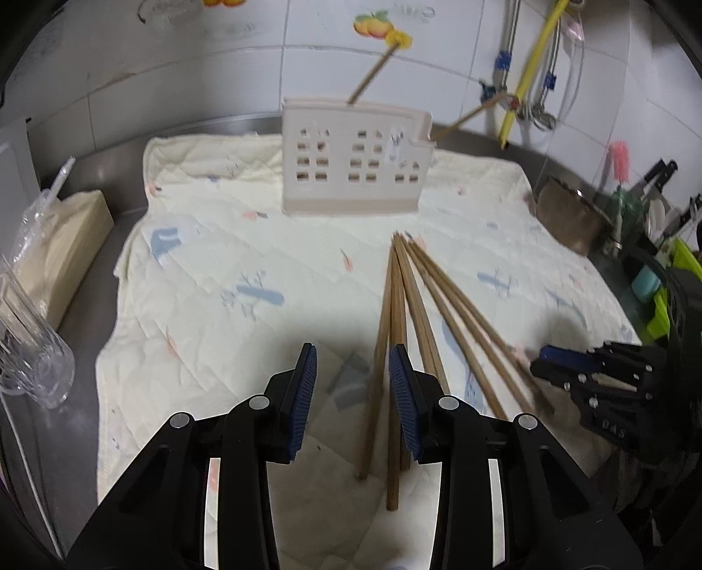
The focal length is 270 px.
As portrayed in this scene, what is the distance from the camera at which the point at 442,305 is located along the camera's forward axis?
0.244 metres

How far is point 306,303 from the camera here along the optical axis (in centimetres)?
23.4

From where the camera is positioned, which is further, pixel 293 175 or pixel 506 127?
pixel 506 127

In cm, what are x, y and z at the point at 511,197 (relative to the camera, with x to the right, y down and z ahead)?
(34.3, -18.6, 49.5)

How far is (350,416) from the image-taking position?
0.550 feet

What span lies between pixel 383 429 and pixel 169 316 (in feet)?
0.656

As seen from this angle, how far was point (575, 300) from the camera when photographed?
281mm

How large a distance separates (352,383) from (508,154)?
22.67 inches

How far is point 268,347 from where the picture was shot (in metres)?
0.198

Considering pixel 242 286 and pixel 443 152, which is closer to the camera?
pixel 242 286

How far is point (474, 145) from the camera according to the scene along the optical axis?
17.57 inches

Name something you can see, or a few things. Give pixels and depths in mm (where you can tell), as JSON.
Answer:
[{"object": "wrapped beige block", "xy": [66, 250]}, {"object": "clear glass mug", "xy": [30, 350]}, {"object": "beige utensil holder", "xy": [354, 159], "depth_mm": 293}, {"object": "quilted cloth", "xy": [210, 263], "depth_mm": 252}]

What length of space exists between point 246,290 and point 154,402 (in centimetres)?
13.0

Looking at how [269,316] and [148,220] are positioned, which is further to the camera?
[148,220]

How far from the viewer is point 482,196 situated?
0.463 metres

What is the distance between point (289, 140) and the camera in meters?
0.263

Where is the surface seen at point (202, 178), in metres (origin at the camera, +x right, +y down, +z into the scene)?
(-0.220, -0.153, 0.326)

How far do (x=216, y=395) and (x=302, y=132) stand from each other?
264mm
